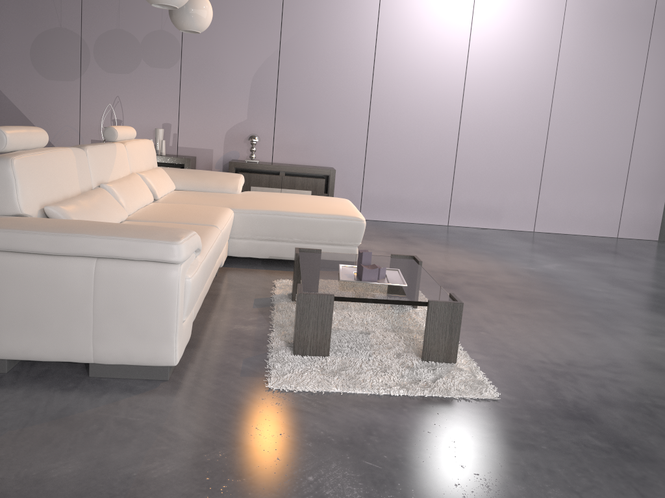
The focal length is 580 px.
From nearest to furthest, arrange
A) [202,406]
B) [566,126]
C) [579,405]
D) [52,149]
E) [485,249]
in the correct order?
[202,406] → [579,405] → [52,149] → [485,249] → [566,126]

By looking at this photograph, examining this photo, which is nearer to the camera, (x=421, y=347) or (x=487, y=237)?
(x=421, y=347)

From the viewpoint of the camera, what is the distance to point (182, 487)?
1506 mm

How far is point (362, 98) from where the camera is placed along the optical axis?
6.13 m

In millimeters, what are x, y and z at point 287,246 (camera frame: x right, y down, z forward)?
(-304, 172, 3879)

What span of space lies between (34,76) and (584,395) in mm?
5790

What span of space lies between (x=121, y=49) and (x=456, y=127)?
11.8 feet

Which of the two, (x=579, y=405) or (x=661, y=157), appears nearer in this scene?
(x=579, y=405)

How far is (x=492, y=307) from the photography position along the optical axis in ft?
11.1

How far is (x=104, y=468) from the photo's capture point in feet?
5.11

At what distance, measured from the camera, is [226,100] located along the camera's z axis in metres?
6.03

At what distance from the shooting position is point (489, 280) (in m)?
4.06

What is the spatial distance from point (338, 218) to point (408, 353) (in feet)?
4.92

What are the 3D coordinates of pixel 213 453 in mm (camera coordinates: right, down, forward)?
(-344, 678, 1671)

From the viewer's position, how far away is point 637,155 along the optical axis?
6.47m

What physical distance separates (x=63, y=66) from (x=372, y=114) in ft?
10.5

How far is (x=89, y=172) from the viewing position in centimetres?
299

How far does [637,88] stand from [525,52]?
1.35 metres

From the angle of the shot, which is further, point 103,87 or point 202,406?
point 103,87

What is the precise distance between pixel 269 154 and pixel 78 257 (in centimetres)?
424

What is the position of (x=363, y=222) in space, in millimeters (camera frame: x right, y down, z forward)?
(208, 10, 3881)

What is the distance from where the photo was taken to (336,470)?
1639mm

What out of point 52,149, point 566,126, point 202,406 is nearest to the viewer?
point 202,406
